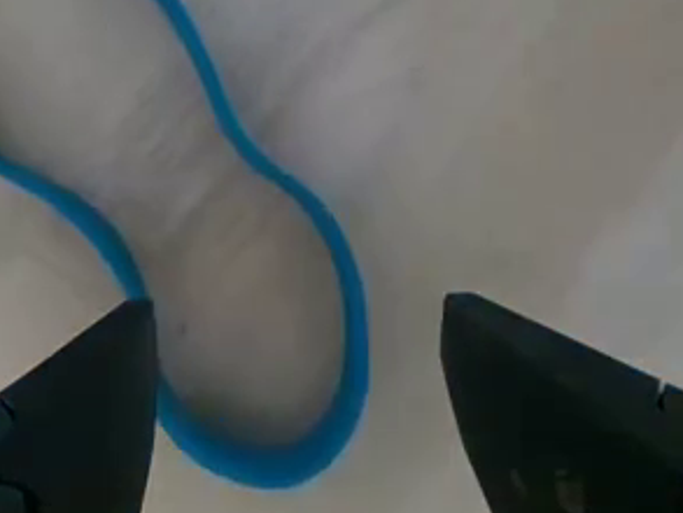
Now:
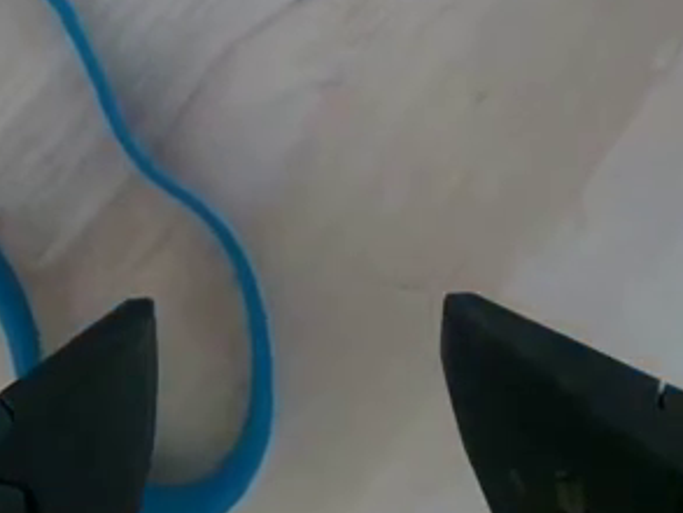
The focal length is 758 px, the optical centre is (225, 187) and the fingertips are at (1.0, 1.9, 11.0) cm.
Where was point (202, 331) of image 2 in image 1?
[298, 307]
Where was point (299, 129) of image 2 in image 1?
[387, 118]
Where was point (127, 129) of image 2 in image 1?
[233, 116]
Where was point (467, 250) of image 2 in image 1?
[536, 237]
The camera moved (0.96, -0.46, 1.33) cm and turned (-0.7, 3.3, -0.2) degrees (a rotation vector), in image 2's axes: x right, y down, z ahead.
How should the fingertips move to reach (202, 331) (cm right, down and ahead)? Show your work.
Same point in image 1: (298, 307)
Lens distortion: small
Corrected for the turn = (298, 307) rotated by (0.7, -3.3, 0.2) degrees = (254, 297)
Parallax in x = 254 − 202 = 52 px
Pixels from centre = 254 − 225 = 29 px
Depth = (focal length × move right − pixels from centre × move ahead) ÷ parallax = (758 × 0.96 − 29 × 1.33) ÷ 52 = (727.68 − 38.57) ÷ 52 = 689.11 ÷ 52 = 13.3 cm
Right of the camera = (x − centre x) × depth ÷ focal length = (202 − 225) × 13.3 ÷ 758 = -0.4 cm
Down from the camera = (y − centre y) × depth ÷ focal length = (331 − 187) × 13.3 ÷ 758 = 2.5 cm
Offset = (right, down, depth) − fingertips = (-0.4, 2.5, 13.3) − (1.0, 1.9, 11.0) = (-1.4, 0.6, 2.3) cm
Would the fingertips close on that exact spot? no
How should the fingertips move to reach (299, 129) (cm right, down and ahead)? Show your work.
Same point in image 1: (387, 118)
Lens distortion: small
Corrected for the turn = (387, 118) rotated by (0.7, -3.3, 0.2) degrees = (342, 110)
Parallax in x = 342 − 299 = 43 px
Pixels from centre = 342 − 225 = 117 px
Depth = (focal length × move right − pixels from centre × move ahead) ÷ parallax = (758 × 0.96 − 117 × 1.33) ÷ 43 = (727.68 − 155.61) ÷ 43 = 572.07 ÷ 43 = 13.3 cm
Right of the camera = (x − centre x) × depth ÷ focal length = (299 − 225) × 13.3 ÷ 758 = 1.3 cm
Down from the camera = (y − centre y) × depth ÷ focal length = (129 − 187) × 13.3 ÷ 758 = -1.0 cm
Offset = (right, down, depth) − fingertips = (1.3, -1.0, 13.3) − (1.0, 1.9, 11.0) = (0.3, -2.9, 2.3) cm
Would the fingertips close on that exact spot? no
